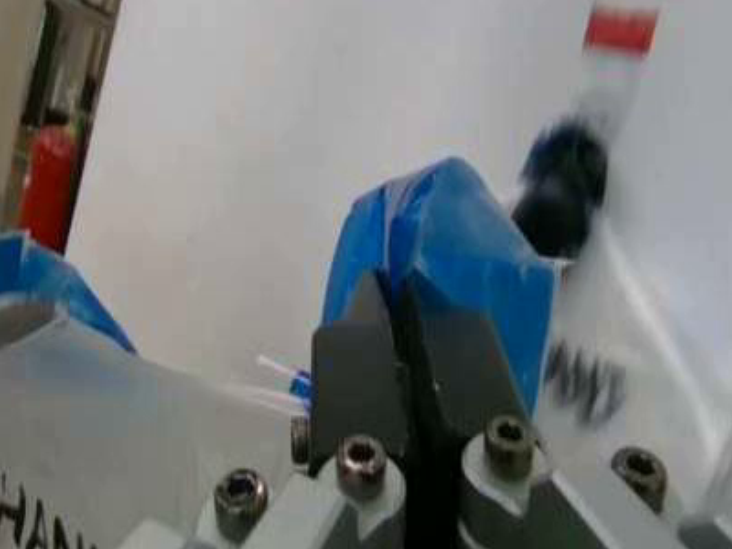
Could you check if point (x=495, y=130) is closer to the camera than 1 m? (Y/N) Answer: Y
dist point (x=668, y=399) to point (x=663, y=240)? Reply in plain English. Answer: They're about 0.090 m apart.
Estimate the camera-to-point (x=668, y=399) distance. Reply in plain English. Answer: 0.391 m.
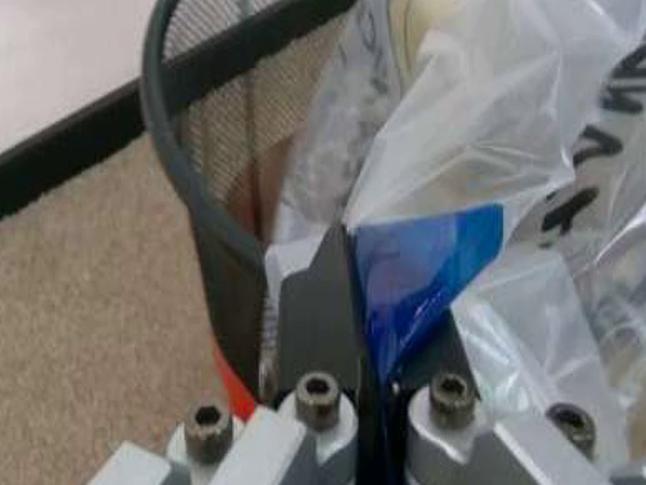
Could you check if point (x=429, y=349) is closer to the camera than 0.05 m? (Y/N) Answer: N
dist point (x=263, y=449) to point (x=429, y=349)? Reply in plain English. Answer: They're about 0.041 m apart.
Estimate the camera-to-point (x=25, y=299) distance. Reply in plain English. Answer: 0.450 m.
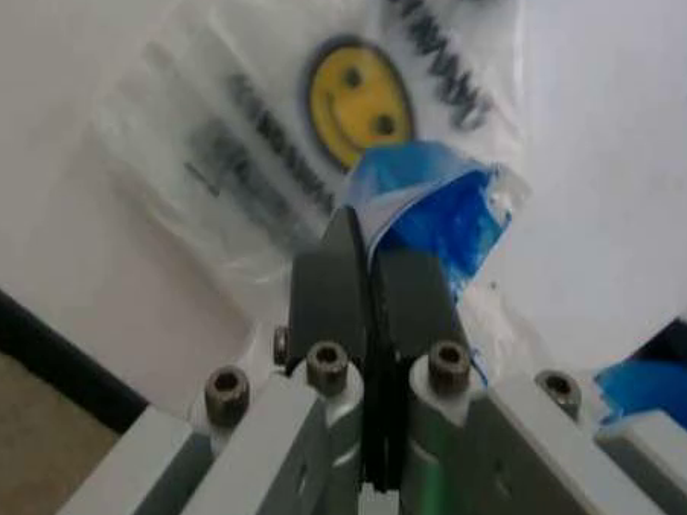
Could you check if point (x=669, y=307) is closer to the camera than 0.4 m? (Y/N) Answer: N
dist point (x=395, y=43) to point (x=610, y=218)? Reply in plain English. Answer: They're about 0.341 m apart.
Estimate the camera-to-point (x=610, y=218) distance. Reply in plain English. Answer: 0.616 m.
